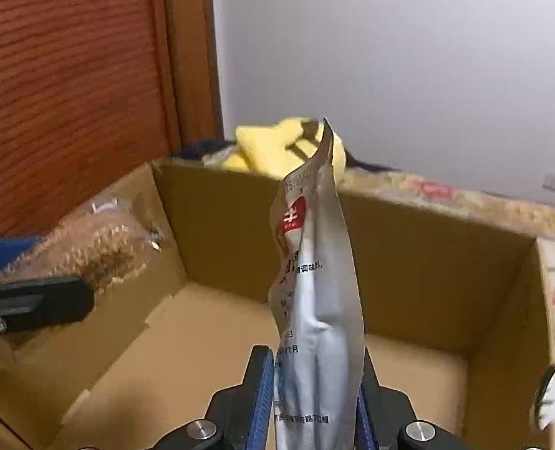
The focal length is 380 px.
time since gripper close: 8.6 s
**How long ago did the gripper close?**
8.6 s ago

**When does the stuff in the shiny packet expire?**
Can't tell from this photo.

**Is the separation between the slatted wooden door at 37,32 and the camera under 27 cm?**
no

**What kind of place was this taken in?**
It looks like an indoor room with a plain pale wall and brown slatted woodwork at the left.

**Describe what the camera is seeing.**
A gripper with black and blue fingers is holding up a silvery-white packet with printed text over an open cardboard box, with a clear bag of brownish stuff at the left and a yellow plush-looking item behind.

